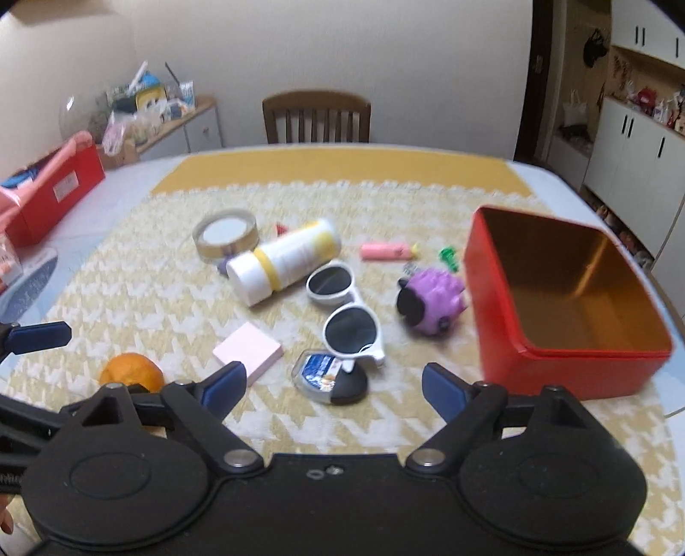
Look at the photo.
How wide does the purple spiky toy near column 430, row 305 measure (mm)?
49
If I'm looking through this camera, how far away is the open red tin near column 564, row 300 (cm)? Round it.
29
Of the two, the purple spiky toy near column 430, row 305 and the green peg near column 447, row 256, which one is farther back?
green peg
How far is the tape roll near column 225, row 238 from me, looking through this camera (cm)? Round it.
33
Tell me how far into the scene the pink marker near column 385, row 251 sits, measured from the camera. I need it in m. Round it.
0.32
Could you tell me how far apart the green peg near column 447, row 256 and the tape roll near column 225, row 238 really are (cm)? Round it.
24
